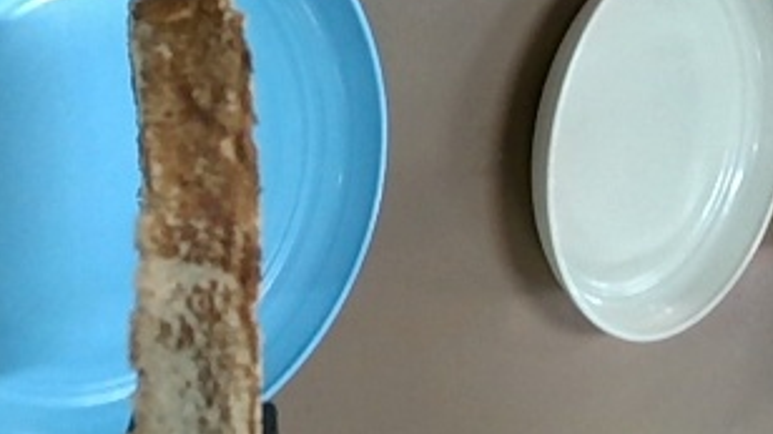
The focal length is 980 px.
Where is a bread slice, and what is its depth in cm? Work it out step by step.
Location: (197, 332)
Endpoints: (131, 323), (257, 323)
Apparent size = 257 - 131 = 126 px
True size: about 1.6 cm
Distance = focal length * true size / apparent size = 980 * 1.6 / 126 = 12.4 cm
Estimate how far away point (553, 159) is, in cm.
42.5
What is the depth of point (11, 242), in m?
0.306
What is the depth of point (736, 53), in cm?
51.9
